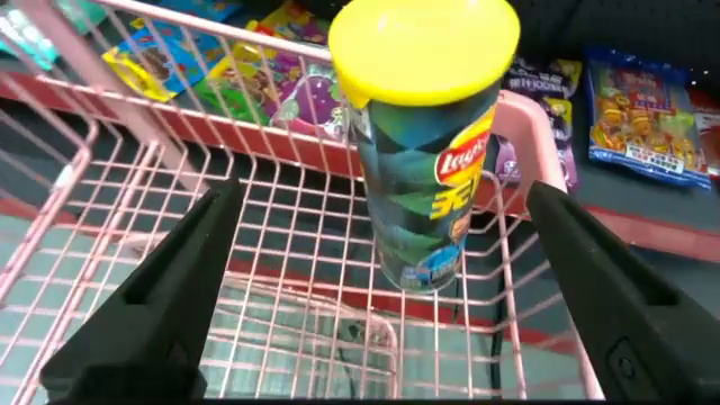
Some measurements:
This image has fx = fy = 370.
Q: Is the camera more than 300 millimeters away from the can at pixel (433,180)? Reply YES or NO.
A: NO.
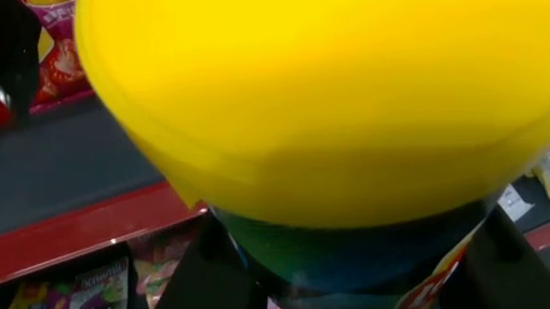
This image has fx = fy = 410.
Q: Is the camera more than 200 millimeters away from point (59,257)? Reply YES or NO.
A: YES.
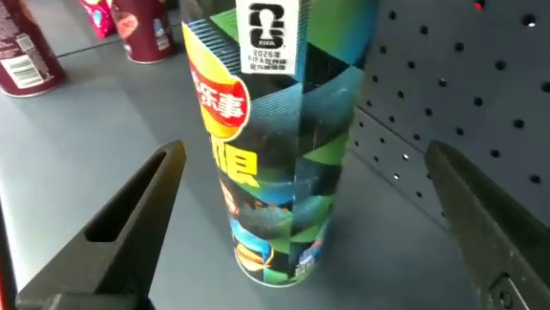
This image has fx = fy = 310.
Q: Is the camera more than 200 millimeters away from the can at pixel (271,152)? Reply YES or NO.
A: NO.
